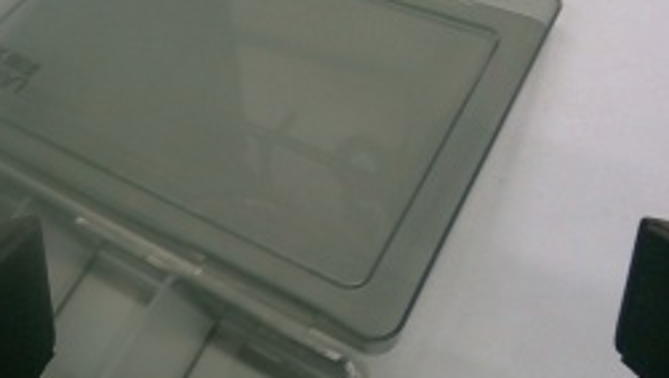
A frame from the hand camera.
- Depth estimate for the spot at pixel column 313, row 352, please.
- 16.2 cm
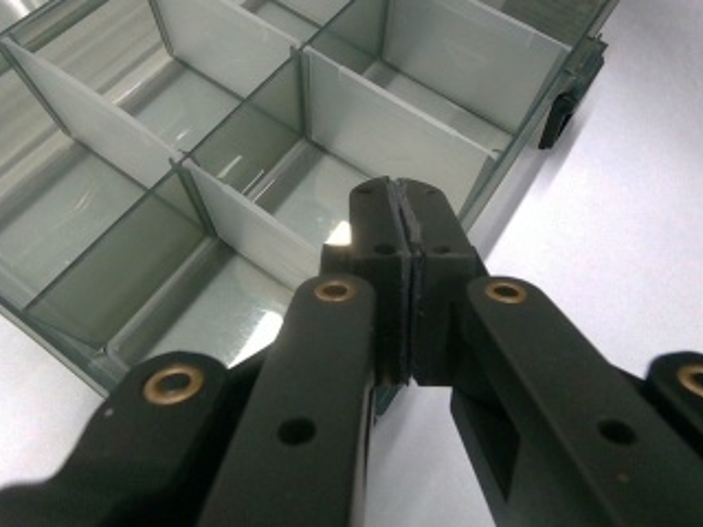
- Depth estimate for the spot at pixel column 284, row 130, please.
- 15.4 cm
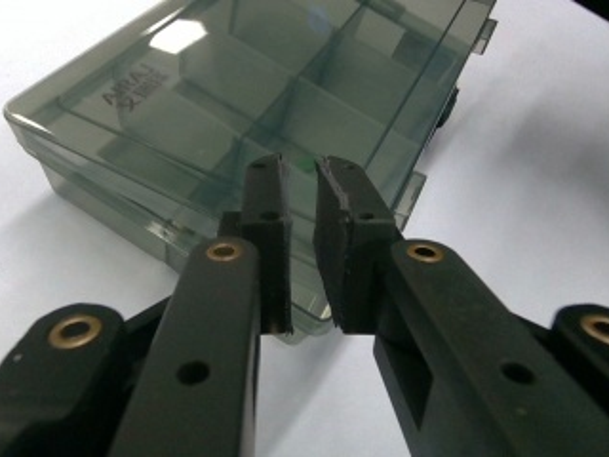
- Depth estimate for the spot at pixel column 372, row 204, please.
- 9.5 cm
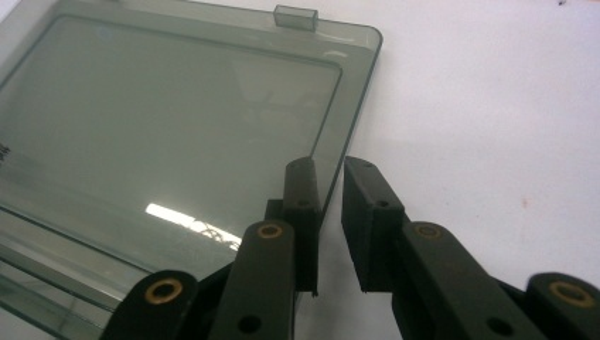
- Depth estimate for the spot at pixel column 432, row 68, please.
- 13.2 cm
